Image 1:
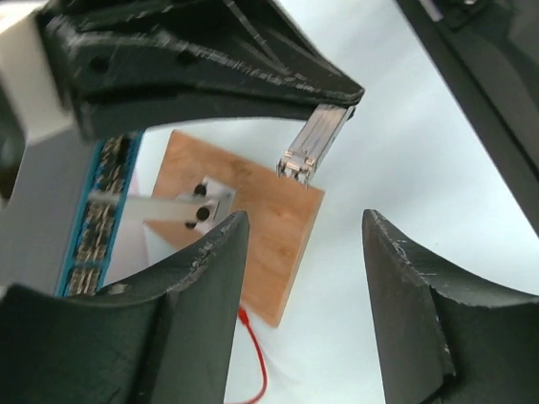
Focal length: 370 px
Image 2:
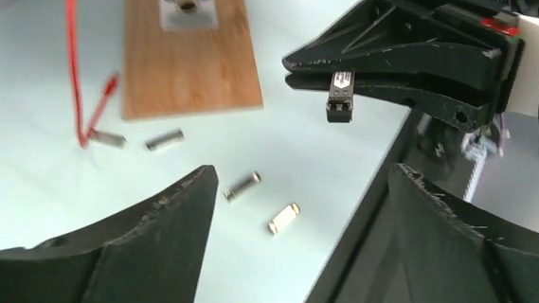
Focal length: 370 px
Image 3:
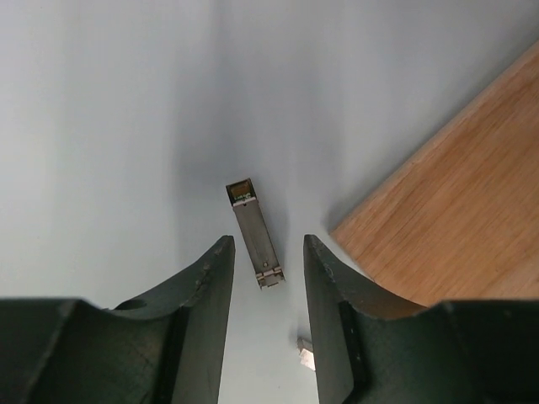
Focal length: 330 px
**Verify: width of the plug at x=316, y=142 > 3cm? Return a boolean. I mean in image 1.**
false

